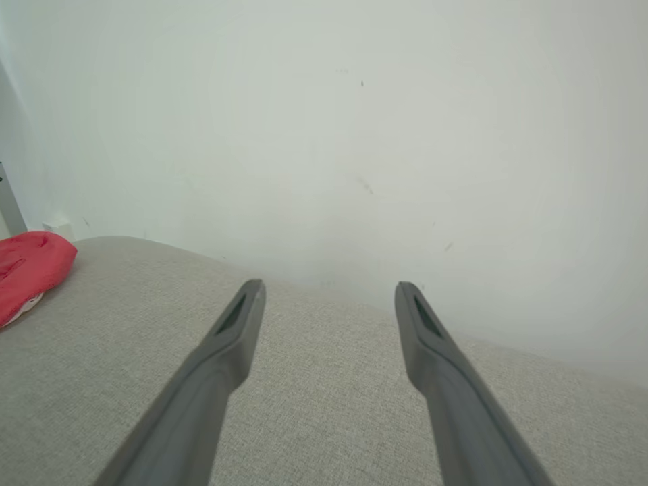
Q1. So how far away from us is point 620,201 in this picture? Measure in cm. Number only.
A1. 43.5

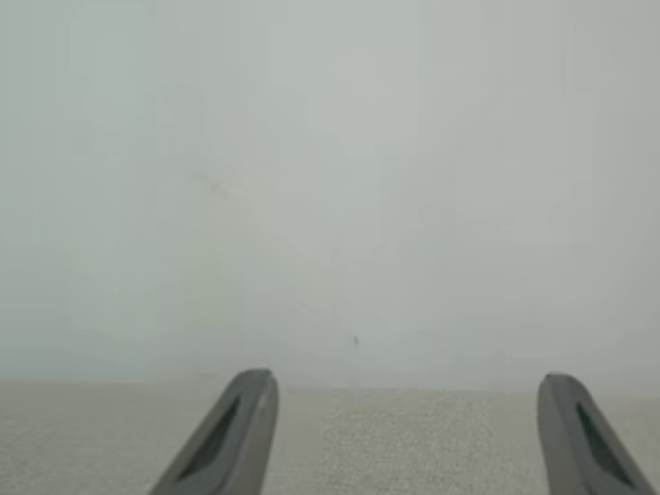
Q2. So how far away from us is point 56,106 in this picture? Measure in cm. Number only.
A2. 66.4

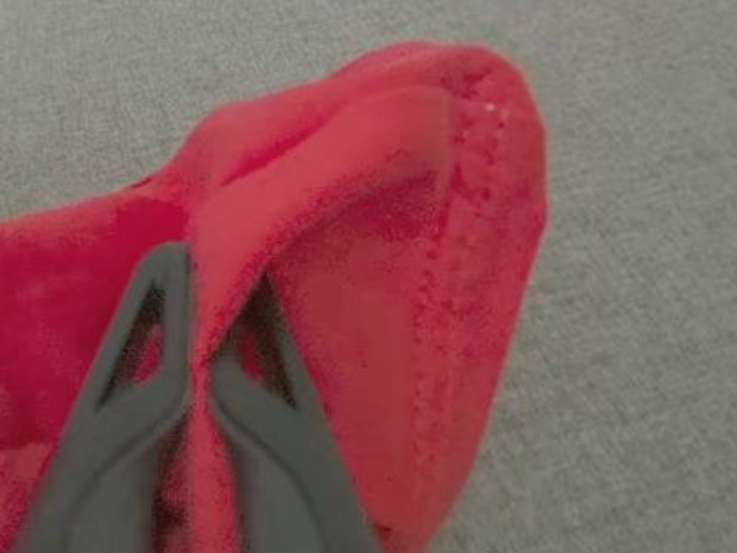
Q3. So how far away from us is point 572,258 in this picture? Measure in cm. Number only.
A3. 18.8

